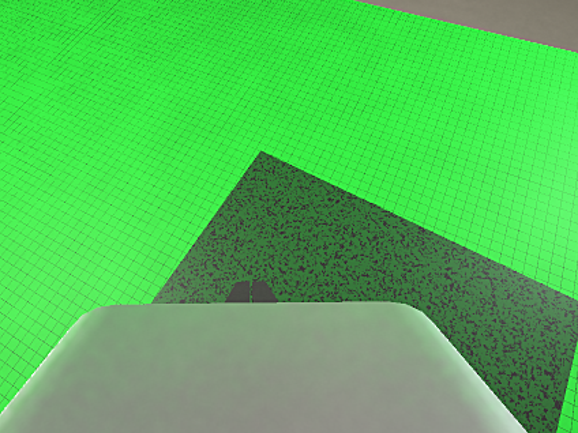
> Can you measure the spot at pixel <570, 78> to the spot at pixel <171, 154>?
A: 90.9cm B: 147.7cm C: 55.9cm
C
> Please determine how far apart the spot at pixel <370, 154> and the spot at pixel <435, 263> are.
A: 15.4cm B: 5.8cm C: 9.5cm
A
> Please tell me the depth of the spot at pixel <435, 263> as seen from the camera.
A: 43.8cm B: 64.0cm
A
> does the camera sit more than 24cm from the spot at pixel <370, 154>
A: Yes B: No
A
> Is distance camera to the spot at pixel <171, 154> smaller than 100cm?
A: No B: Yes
B
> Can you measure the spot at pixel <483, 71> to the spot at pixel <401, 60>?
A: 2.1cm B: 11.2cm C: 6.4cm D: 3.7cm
B
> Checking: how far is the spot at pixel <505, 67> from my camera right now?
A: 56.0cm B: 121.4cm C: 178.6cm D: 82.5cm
A
